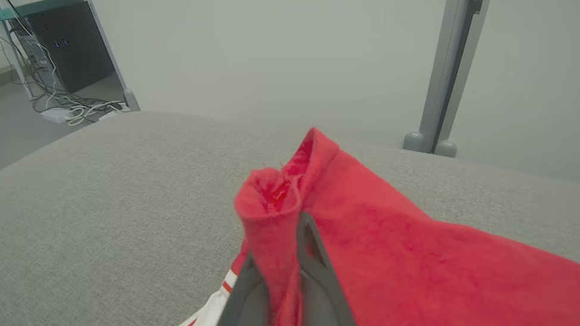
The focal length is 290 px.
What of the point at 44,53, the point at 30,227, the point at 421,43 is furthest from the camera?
the point at 44,53

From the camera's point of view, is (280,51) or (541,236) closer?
(541,236)

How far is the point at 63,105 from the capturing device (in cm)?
148.4

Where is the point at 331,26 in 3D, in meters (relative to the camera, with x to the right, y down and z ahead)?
(0.083, -0.272, 0.622)

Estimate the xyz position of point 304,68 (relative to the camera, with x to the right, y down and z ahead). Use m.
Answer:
(0.032, -0.212, 0.693)

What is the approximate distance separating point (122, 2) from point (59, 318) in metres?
0.92

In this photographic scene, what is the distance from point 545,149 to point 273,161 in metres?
0.50

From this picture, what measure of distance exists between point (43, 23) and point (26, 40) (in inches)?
5.32

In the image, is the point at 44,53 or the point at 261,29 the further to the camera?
the point at 44,53

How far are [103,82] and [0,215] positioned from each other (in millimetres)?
1645

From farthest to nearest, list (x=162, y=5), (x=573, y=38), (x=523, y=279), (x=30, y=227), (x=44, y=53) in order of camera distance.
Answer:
(x=44, y=53), (x=162, y=5), (x=573, y=38), (x=30, y=227), (x=523, y=279)

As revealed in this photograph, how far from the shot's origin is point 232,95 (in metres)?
0.83

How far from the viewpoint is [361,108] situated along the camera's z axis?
2.220ft

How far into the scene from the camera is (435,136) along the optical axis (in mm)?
632

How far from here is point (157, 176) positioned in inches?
13.26

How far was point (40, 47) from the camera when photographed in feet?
4.79

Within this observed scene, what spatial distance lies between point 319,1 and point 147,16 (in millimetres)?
508

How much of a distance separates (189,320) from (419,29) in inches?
22.96

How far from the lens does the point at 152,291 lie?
0.670 feet

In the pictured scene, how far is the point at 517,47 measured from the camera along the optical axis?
1.581ft

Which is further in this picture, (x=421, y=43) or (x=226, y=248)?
(x=421, y=43)

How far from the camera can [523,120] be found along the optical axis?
52.2 centimetres

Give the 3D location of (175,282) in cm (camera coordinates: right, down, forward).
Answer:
(-8.6, 8.9, 20.9)
